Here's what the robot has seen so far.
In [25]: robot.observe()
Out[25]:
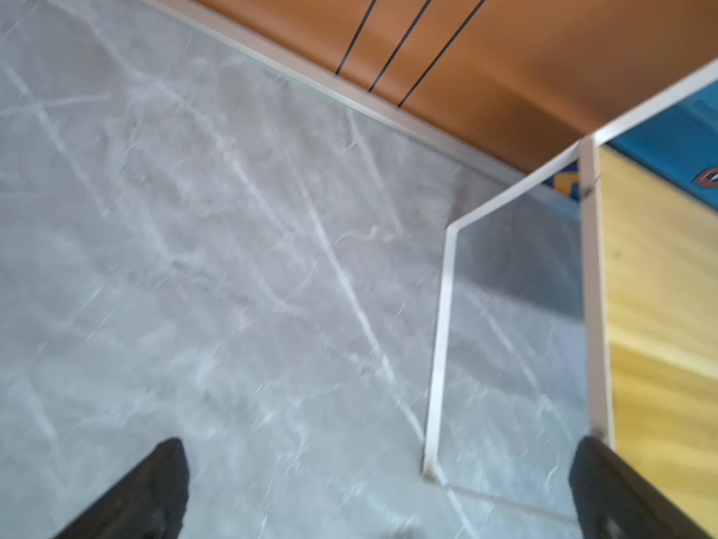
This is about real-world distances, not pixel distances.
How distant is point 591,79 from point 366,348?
29.8 centimeters
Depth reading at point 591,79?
33.2 centimeters
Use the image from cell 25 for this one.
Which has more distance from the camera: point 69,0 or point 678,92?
Point 69,0
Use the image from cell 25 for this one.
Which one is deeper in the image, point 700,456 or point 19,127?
Point 19,127
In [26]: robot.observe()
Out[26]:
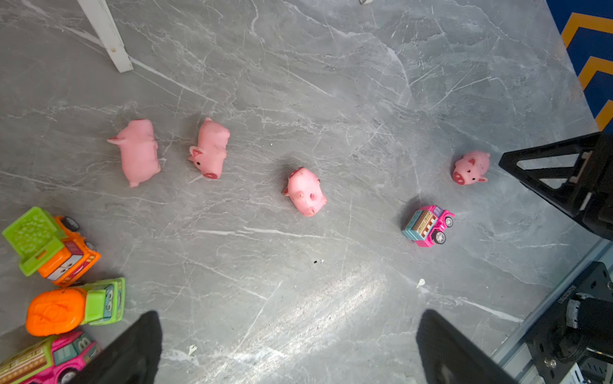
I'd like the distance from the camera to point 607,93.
51.4 centimeters
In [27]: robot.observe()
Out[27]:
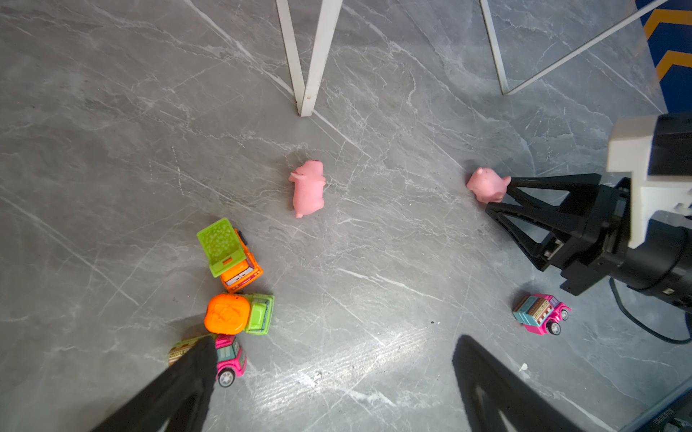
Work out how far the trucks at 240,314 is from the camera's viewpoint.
17.7 centimeters
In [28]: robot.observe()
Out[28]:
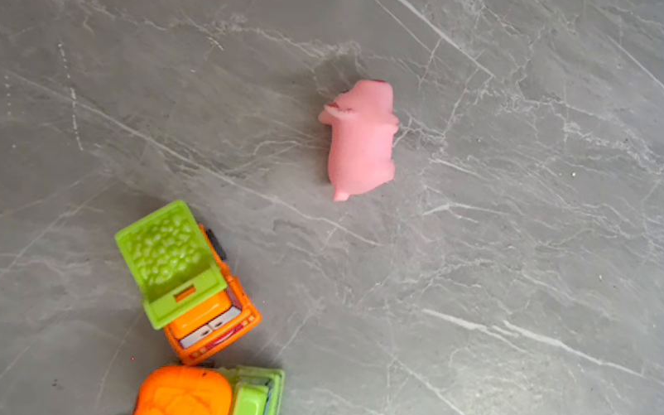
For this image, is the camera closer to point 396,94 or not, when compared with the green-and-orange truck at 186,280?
No
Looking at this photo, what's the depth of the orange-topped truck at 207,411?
20.9 centimeters
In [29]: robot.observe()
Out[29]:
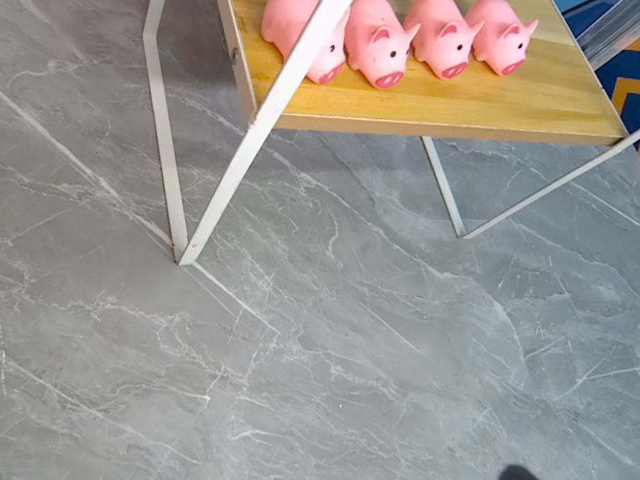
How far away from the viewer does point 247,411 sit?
33.4 centimeters
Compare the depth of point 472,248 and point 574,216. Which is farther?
Point 574,216
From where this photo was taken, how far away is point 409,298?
44.2 centimeters
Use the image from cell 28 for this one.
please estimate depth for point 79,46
25.0 centimeters
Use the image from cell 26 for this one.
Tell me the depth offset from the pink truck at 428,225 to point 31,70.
-10.4 centimeters
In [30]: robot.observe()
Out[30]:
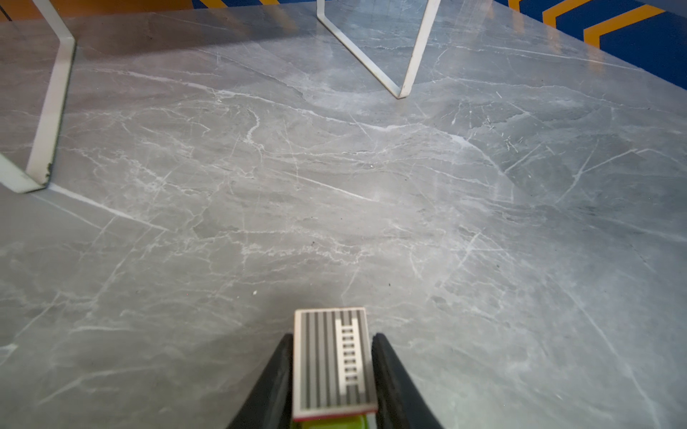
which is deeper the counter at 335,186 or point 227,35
Point 227,35
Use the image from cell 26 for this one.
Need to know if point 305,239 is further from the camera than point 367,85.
No
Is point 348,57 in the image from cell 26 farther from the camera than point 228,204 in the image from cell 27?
Yes
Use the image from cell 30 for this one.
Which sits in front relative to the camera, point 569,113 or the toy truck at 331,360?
The toy truck at 331,360
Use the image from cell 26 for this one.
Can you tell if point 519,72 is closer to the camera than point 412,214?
No
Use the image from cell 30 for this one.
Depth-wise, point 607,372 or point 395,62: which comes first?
Point 607,372
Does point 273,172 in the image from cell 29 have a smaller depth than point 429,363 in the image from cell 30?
No
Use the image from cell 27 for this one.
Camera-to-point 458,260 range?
27.7 centimeters
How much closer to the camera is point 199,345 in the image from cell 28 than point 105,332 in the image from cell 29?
8.3 centimeters
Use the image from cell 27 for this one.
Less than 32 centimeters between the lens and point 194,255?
Yes
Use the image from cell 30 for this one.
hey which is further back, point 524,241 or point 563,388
Point 524,241
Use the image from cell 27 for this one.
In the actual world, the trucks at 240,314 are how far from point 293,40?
24.8 centimeters
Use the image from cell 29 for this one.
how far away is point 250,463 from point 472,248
29.4 centimeters
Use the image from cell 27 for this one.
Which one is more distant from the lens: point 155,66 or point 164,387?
Point 155,66
